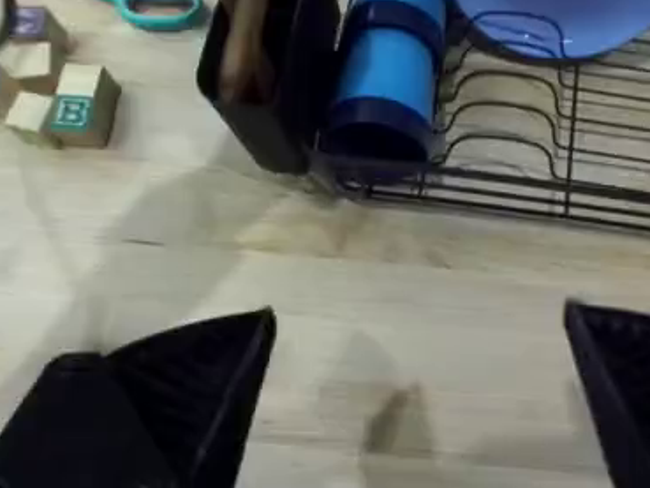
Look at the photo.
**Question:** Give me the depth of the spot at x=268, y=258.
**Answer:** 49.4 centimetres

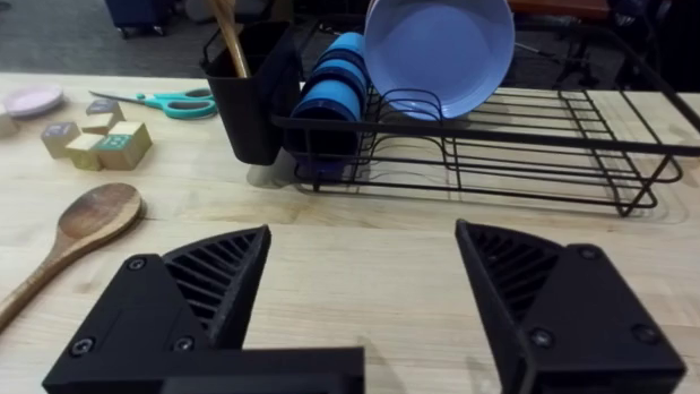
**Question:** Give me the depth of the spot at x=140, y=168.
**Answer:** 48.0 centimetres

